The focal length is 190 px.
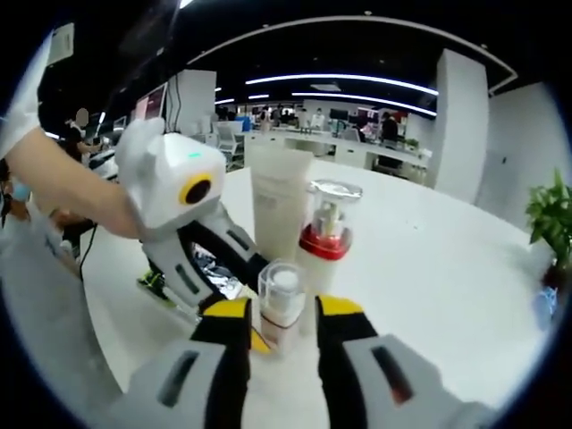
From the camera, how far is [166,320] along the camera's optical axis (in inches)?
6.84

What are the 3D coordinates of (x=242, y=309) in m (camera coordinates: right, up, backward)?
(-0.022, -0.051, -0.089)

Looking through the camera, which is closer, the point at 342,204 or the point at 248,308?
the point at 248,308

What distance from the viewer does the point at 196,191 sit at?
0.116m

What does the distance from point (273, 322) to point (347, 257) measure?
0.223 meters

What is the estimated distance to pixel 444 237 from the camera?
365 millimetres

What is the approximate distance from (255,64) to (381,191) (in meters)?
4.871

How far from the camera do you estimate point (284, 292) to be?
0.108 metres

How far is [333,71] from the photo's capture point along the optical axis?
355.7 cm

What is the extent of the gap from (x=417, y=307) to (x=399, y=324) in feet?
0.168

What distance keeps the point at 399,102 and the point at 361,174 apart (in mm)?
5312

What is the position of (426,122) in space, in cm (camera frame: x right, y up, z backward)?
(420.4, 268.2, -384.1)

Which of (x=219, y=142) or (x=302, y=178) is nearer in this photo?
(x=302, y=178)

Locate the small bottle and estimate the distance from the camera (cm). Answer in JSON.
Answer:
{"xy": [281, 299], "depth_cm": 11.0}

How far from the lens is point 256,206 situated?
6.77 inches

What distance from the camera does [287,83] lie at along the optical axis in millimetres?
4494

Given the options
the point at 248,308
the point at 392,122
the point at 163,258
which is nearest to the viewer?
the point at 248,308

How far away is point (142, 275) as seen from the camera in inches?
9.08
